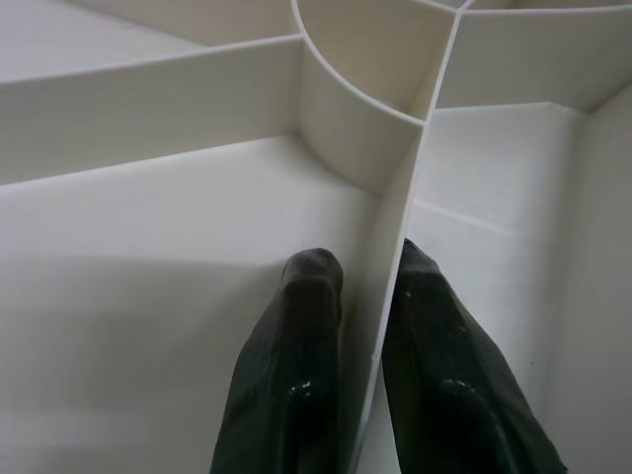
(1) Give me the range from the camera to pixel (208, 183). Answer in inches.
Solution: Pixel (208, 183) sits about 5 in away.
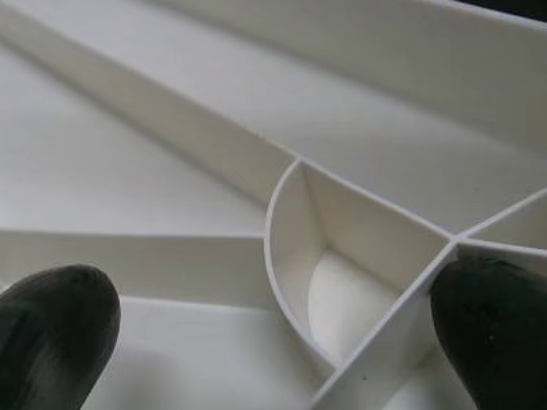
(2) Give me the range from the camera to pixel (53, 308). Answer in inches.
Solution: Pixel (53, 308) sits about 3 in away.
